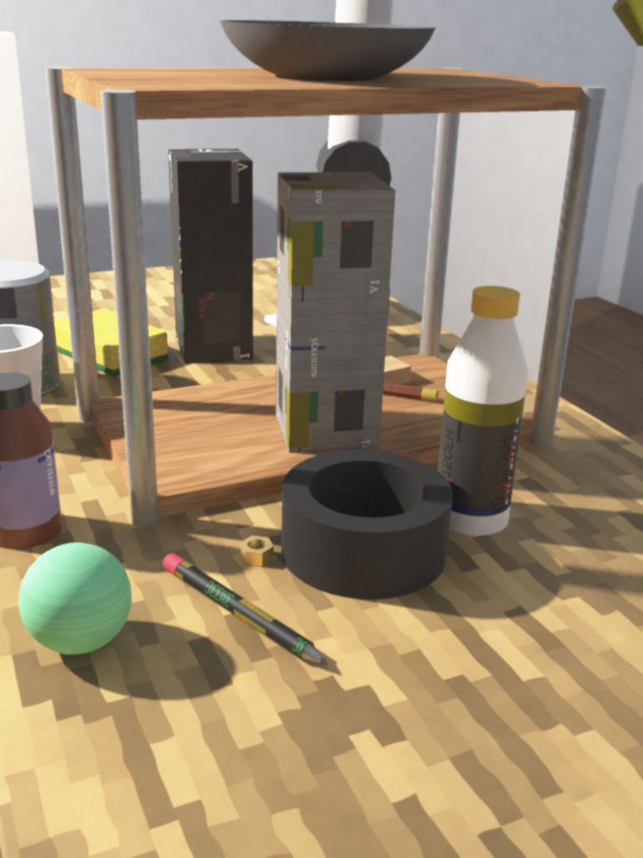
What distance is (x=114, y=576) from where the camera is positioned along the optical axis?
0.488 meters

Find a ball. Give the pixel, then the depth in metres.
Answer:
(75,598), 0.471 metres

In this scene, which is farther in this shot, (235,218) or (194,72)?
(235,218)

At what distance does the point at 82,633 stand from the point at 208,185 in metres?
0.493

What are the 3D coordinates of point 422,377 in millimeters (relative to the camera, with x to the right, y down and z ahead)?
(94, -48, 850)

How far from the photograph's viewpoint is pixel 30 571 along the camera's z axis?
0.487 m

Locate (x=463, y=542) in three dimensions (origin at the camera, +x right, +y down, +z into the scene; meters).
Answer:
(0.097, 0.077, 0.619)

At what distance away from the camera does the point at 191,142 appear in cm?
320.6

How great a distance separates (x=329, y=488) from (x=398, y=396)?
209 millimetres

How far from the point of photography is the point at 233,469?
672 millimetres

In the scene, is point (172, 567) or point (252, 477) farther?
point (252, 477)

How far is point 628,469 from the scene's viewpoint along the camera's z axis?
2.379ft

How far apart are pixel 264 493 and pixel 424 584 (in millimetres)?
154

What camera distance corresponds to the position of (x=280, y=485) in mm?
671

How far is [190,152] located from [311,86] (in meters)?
0.322

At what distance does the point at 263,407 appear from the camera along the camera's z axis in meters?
0.776

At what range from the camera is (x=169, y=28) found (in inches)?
119.10

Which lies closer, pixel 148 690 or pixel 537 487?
pixel 148 690
